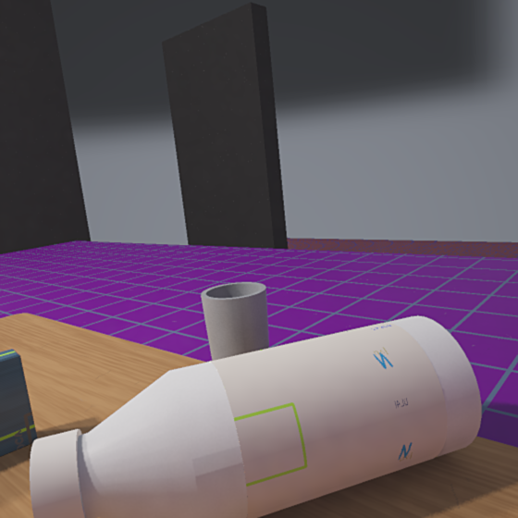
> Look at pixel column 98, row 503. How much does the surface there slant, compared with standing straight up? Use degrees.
7
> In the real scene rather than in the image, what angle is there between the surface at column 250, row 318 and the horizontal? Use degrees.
88
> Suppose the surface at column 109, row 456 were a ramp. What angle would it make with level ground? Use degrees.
51
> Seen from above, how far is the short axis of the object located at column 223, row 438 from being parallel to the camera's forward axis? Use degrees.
18
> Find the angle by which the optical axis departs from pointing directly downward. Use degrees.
80
